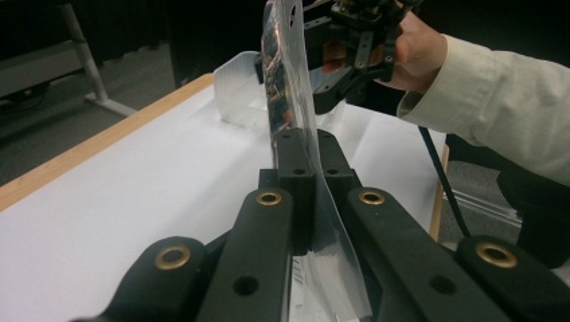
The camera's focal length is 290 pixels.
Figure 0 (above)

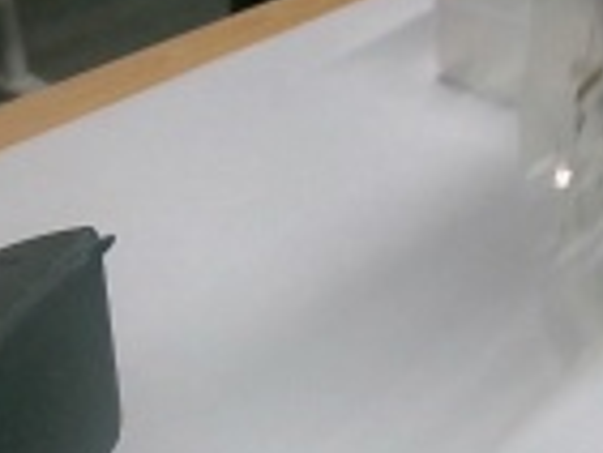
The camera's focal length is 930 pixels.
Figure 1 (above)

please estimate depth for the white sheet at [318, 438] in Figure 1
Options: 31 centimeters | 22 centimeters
31 centimeters
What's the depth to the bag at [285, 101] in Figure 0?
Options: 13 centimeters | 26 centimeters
13 centimeters
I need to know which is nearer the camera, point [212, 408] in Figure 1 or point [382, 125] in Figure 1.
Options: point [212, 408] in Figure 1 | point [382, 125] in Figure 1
point [212, 408] in Figure 1
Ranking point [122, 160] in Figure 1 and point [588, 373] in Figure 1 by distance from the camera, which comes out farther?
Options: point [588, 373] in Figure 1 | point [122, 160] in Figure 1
point [122, 160] in Figure 1
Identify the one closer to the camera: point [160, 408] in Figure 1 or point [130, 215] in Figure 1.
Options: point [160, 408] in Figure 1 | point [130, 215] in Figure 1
point [160, 408] in Figure 1
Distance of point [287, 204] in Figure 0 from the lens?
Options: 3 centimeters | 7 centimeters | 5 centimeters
7 centimeters
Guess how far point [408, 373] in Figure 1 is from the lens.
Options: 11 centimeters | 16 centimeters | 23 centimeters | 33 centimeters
33 centimeters
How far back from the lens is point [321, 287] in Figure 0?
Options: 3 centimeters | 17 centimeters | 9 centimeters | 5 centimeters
9 centimeters
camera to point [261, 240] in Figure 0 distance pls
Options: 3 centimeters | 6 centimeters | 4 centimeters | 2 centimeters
6 centimeters
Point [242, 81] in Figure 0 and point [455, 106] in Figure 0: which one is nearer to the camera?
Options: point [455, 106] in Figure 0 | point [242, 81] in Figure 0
point [455, 106] in Figure 0
